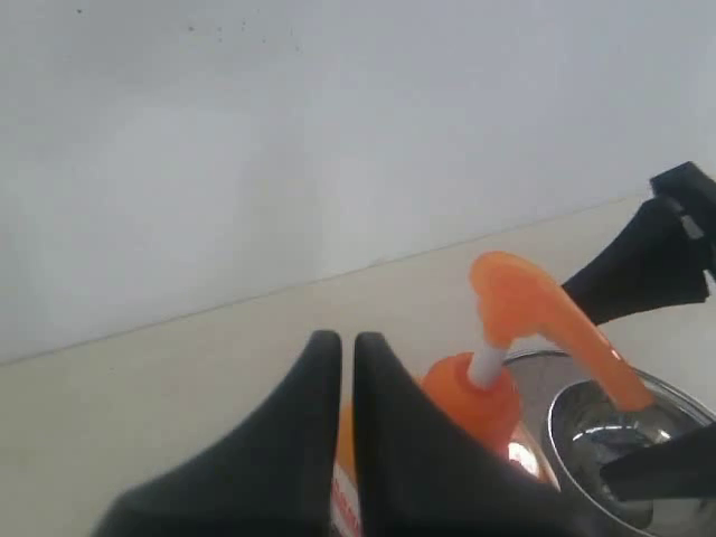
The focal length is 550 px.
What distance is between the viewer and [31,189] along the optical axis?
412mm

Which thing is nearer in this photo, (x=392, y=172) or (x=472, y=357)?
(x=472, y=357)

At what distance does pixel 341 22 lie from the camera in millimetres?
449

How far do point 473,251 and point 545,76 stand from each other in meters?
0.221

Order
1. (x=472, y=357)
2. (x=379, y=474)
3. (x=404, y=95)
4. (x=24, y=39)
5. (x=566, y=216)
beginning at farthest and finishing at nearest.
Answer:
(x=566, y=216), (x=404, y=95), (x=24, y=39), (x=472, y=357), (x=379, y=474)

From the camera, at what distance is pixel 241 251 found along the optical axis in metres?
0.541

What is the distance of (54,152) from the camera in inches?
15.86

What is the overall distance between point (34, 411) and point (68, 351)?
67 mm

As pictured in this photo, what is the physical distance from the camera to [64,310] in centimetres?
48.9

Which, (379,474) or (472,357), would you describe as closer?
(379,474)

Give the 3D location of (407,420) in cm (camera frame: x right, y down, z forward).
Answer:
(0.7, 2.5, 7.7)

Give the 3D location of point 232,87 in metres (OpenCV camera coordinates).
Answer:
(-0.098, -0.123, 0.437)

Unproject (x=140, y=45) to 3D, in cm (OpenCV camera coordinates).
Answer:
(-15.0, -13.8, 38.6)

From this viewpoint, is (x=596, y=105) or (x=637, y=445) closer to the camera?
(x=637, y=445)

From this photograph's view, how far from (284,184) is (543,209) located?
1.285 feet

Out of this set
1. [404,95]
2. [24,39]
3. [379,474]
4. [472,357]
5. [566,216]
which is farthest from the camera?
[566,216]

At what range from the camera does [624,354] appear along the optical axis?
55.5 cm

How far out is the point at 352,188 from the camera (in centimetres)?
56.1

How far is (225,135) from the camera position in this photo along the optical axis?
0.460m

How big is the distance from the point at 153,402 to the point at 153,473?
0.068m

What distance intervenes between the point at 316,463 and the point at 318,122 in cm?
45.2

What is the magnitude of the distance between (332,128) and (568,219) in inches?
16.43

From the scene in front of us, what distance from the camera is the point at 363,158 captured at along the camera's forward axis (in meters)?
0.543
